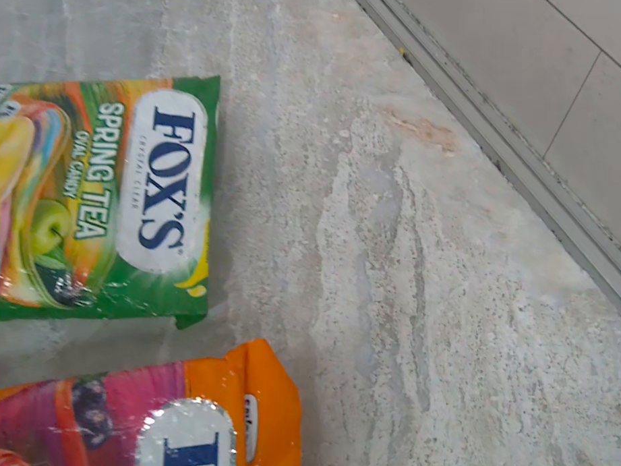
more distant of pixel (x=430, y=183) / pixel (x=483, y=291): Pixel (x=430, y=183).
viewer distance to the green packet at (x=47, y=204): 23.1 centimeters.
pixel (x=318, y=284) depth: 23.5 centimeters.
